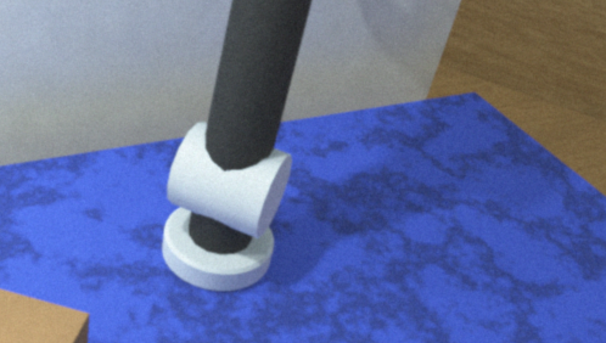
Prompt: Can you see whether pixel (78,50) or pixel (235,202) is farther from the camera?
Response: pixel (78,50)

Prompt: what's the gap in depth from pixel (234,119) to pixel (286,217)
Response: 23.4cm

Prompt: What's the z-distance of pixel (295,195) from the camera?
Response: 107.6cm

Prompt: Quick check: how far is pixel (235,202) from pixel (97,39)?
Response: 41.2cm

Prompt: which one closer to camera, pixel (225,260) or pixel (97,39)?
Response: pixel (225,260)

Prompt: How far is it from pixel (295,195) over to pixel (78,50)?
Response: 37.3cm

